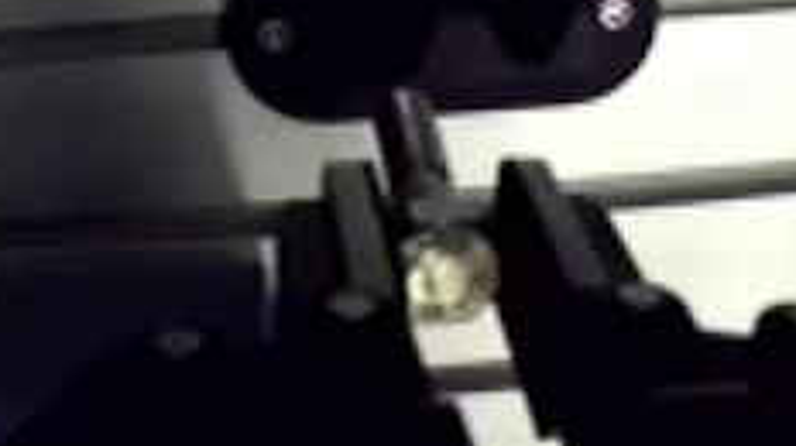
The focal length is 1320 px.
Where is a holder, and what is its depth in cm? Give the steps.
Pixel: (440, 18)
Edges: (217, 34), (662, 2)
Size in the image = √((662 - 217)² + (34 - 2)²) = 446 px
Actual size ≈ 10.7 cm
Depth = focal length · actual size / size in the image = 1320 · 10.7 / 446 = 31.7 cm
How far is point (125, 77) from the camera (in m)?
0.33
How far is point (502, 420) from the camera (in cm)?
34.5
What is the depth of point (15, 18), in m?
0.32
